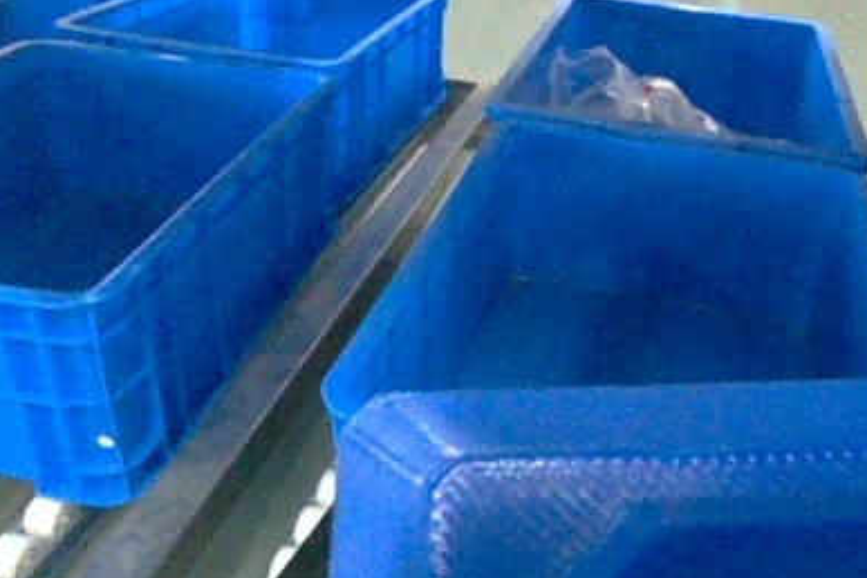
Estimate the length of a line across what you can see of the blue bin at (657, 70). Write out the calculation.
Physical size ≈ 34.3 cm
Opposite edges: (524, 51), (850, 99)
Size in the image = √((850 - 524)² + (99 - 51)²) = 330 px
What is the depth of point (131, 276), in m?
0.531
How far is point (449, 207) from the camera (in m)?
0.641
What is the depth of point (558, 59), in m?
1.069
